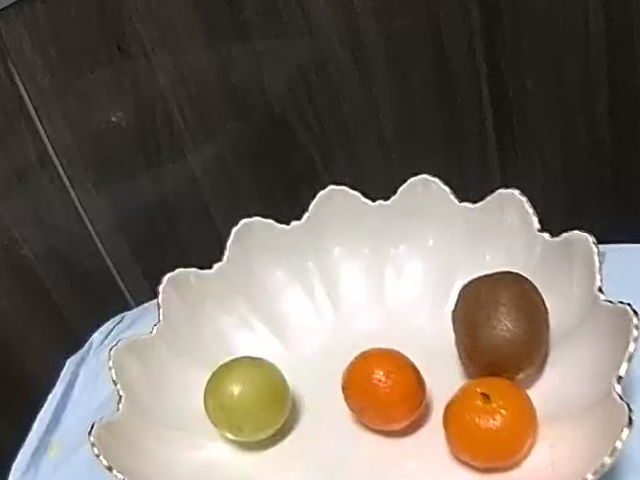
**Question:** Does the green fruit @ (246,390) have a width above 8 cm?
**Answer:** Nope

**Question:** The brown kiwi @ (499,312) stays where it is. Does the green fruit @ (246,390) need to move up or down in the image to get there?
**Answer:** Up

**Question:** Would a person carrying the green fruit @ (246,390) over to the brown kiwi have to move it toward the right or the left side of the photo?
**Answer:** Right

